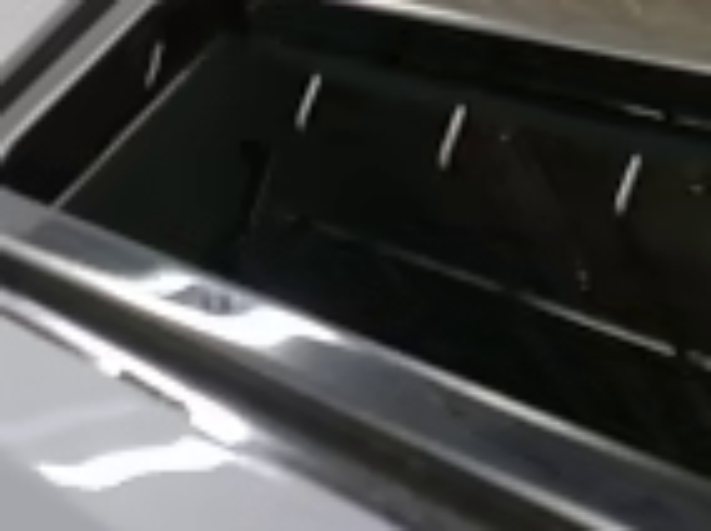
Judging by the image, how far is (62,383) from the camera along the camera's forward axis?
0.145 metres

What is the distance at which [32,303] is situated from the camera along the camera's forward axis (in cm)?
16.0

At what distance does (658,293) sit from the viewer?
0.164 m

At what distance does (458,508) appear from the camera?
0.375ft

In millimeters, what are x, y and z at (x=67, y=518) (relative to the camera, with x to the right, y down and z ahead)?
(-25, 22, 135)

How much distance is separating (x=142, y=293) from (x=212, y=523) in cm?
3.3

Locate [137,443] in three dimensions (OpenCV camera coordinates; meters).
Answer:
(-0.019, 0.015, 0.134)

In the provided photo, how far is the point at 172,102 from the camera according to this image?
7.59 inches

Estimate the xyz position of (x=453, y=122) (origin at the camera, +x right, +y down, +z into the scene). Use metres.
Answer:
(0.011, -0.016, 0.170)

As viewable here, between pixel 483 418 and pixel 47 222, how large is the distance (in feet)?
0.221

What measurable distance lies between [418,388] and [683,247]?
4.4cm

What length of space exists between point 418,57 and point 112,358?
1.93 inches

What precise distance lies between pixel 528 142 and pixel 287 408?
48 millimetres

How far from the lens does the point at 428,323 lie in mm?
197

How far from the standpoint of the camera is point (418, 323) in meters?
0.199

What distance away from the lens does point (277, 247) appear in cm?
20.8

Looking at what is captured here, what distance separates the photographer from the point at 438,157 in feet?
0.577
